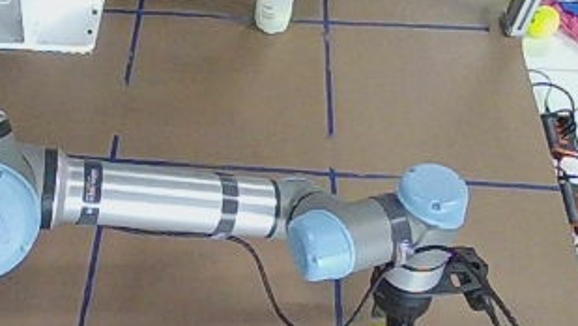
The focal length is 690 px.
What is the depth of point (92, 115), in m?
1.311
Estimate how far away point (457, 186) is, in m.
0.746
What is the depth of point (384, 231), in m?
0.741
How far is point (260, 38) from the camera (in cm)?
143.8
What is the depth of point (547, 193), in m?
1.211
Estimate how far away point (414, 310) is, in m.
0.860
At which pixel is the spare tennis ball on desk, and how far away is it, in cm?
(543, 21), 154.5 cm
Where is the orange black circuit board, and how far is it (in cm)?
(560, 126), 138.1 cm
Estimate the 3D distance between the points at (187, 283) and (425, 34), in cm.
75.9
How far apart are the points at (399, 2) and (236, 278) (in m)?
0.765
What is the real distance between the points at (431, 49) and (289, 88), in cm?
32.0
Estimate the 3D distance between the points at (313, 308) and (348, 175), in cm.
27.3
